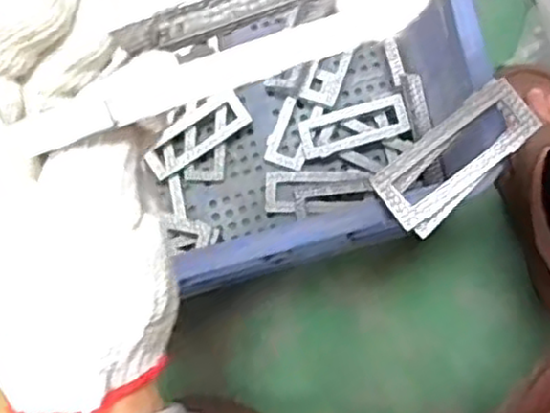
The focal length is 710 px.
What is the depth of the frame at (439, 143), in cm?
46.6
